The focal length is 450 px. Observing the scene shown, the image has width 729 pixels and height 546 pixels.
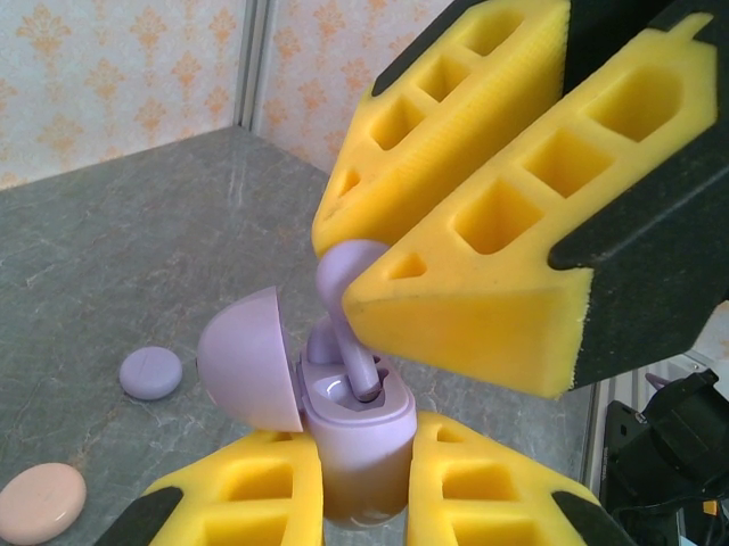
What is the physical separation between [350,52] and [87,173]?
0.433 metres

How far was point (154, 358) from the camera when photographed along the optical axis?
0.385 metres

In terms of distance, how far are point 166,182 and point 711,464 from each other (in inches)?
26.60

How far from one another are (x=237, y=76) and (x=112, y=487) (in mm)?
707

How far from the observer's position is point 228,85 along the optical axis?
800 millimetres

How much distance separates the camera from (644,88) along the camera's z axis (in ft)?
0.206

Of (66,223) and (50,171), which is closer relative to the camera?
(66,223)

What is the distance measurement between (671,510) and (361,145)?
0.499 meters

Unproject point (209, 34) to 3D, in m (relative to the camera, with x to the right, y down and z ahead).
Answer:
(-0.238, -0.380, 0.705)

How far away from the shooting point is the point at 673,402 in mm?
378

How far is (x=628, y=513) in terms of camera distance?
417 mm

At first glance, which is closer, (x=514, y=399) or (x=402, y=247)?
(x=402, y=247)

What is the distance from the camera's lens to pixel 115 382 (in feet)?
1.250

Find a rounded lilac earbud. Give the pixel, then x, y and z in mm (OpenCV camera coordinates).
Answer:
[342, 273], at (-3, 0, 81)

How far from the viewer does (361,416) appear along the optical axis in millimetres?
74

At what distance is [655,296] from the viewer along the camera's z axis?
6.4 cm

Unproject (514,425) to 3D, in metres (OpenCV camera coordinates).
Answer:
(0.163, 0.160, 0.469)

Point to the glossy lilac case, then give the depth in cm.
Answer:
[355, 427], 7.3 cm

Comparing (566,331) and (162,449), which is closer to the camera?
(566,331)
